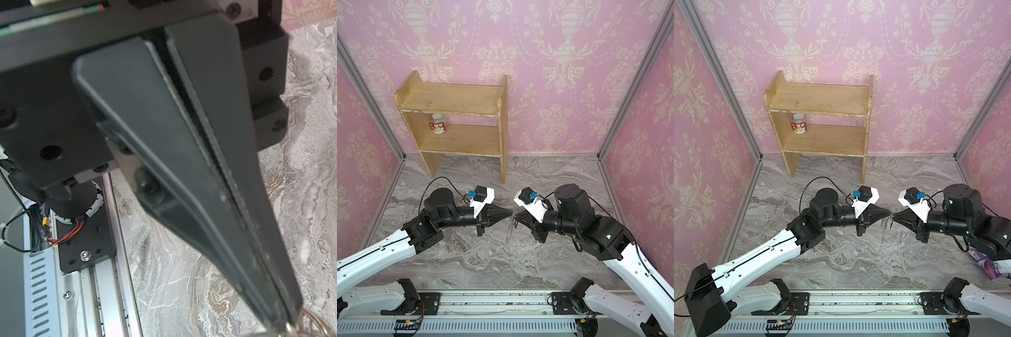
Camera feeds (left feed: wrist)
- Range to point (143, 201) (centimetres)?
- 13.6 centimetres.
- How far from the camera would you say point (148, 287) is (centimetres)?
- 47.6 centimetres.
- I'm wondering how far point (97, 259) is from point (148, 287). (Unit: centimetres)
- 8.3 centimetres.
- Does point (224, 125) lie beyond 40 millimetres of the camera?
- Yes.
